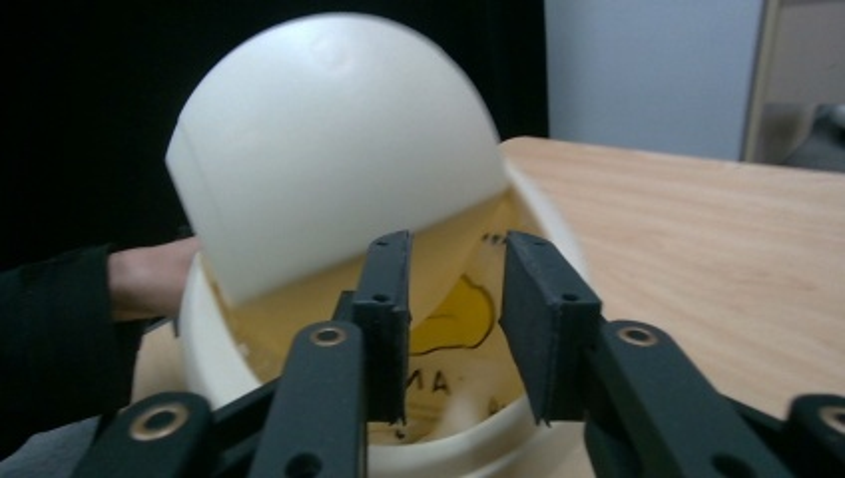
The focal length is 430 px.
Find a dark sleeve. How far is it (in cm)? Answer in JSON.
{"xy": [68, 351], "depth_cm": 23.6}
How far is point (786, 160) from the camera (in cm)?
149.7
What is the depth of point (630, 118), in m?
1.51
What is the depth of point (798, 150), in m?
1.53
